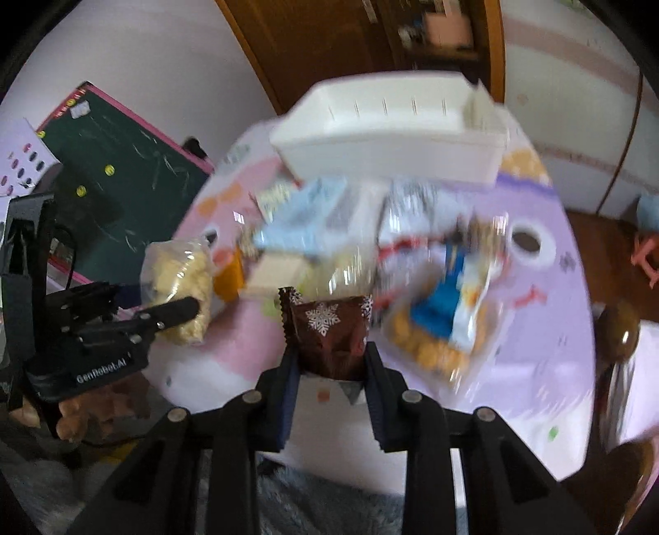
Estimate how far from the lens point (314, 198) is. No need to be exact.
292 mm.

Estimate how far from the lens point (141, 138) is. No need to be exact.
503 mm.

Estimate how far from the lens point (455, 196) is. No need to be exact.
207 mm.

